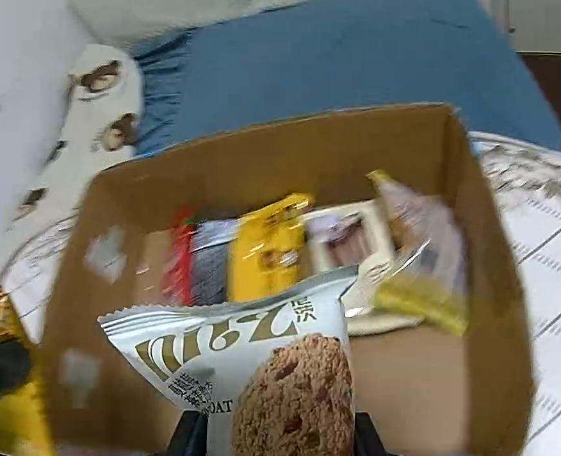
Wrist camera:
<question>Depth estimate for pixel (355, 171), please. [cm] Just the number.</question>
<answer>33.6</answer>
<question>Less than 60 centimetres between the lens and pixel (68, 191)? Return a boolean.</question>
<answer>False</answer>
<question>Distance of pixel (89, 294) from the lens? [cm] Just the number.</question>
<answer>32.9</answer>
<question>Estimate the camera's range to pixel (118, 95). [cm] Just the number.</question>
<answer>123.5</answer>
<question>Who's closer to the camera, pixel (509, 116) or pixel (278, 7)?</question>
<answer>pixel (509, 116)</answer>
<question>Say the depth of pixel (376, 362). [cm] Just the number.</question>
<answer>28.4</answer>
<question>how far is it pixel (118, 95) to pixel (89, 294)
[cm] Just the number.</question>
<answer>111.4</answer>
